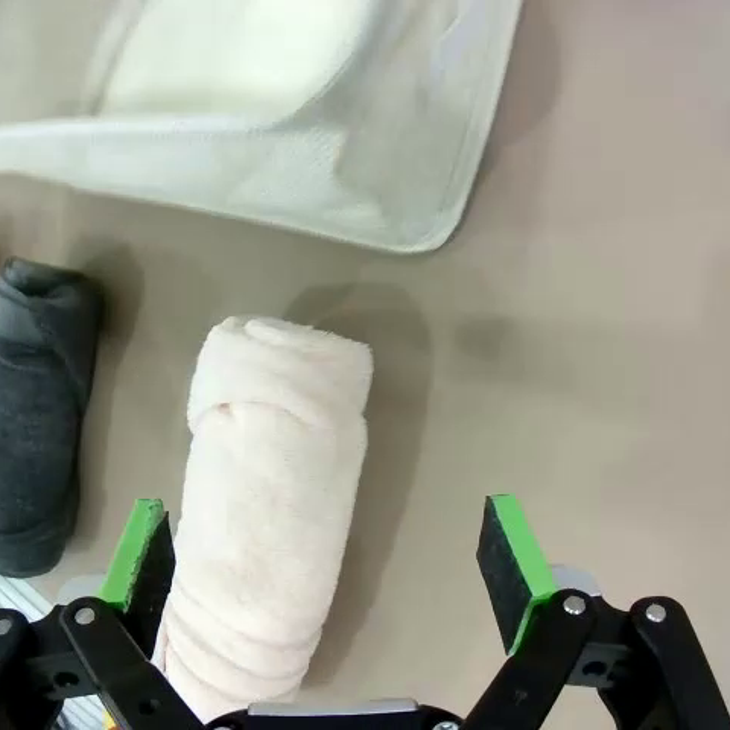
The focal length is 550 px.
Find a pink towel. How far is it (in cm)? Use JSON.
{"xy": [272, 485], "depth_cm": 20.7}
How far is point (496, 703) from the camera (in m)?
0.07
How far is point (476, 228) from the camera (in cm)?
23.5
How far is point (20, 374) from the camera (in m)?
0.28
